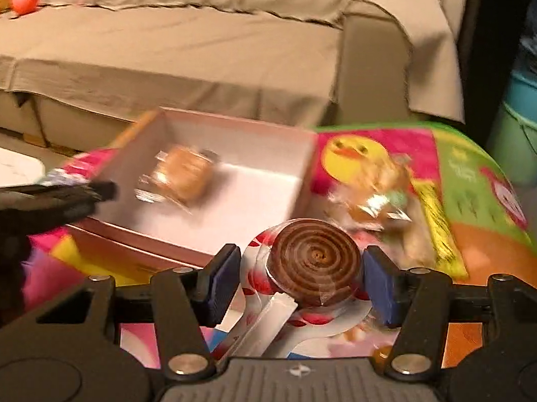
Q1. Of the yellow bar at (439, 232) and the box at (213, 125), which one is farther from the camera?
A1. The box.

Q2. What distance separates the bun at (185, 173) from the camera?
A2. 39.8 cm.

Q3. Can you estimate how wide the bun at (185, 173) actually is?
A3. 6.4 cm.

